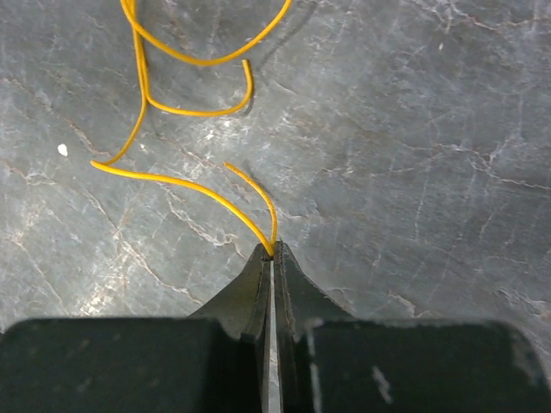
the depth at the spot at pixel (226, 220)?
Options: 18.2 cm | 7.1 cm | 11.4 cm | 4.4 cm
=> 18.2 cm
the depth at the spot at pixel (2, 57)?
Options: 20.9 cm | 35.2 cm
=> 20.9 cm
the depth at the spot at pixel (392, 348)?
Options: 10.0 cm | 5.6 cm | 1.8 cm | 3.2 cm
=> 3.2 cm
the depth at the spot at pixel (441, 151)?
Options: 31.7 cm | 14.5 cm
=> 14.5 cm
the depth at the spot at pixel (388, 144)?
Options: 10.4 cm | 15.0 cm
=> 15.0 cm
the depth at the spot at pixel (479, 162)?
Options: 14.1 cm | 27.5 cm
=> 14.1 cm
